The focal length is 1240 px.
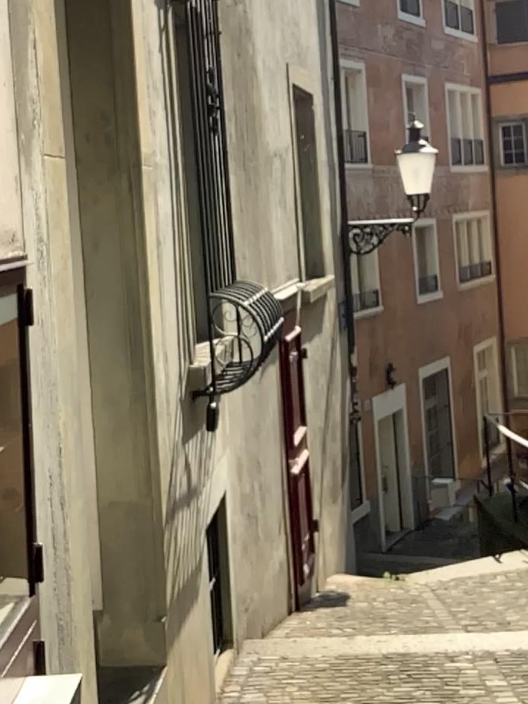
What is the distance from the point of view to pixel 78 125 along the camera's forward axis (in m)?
4.28

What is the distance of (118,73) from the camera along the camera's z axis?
4379 mm

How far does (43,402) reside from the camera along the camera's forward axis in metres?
2.78

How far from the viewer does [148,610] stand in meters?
4.39

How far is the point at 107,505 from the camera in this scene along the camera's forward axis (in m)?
4.27

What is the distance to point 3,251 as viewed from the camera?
2.39 meters

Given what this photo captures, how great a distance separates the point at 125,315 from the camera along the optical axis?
433 centimetres

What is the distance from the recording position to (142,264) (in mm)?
4340

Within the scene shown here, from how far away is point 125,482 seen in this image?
14.1 ft
